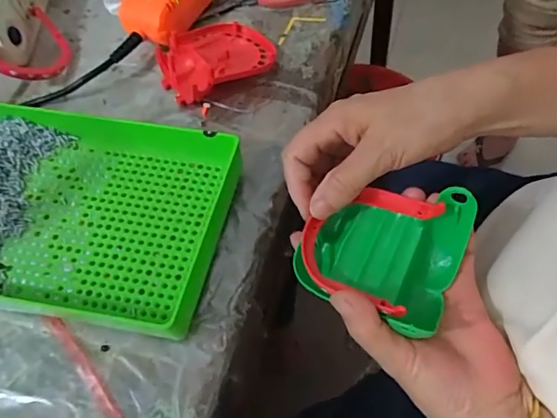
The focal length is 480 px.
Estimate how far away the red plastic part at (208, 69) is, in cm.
43.0
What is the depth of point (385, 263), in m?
0.273
